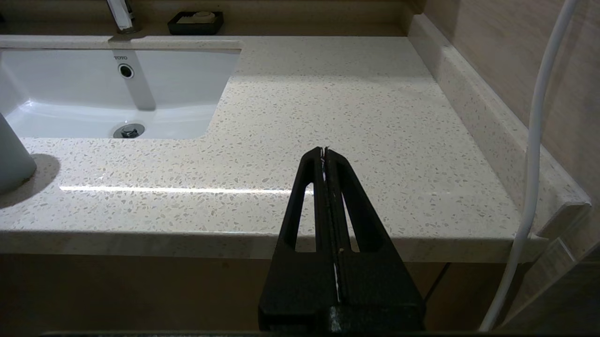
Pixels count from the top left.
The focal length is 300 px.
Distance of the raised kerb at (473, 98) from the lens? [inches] 12.6 inches
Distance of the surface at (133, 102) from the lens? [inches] 22.6 inches
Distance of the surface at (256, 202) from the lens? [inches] 9.7 inches
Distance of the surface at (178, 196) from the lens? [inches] 10.0 inches
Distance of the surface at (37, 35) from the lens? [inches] 22.0 inches
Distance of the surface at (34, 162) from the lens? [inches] 11.0 inches
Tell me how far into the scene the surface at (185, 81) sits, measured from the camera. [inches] 21.6 inches
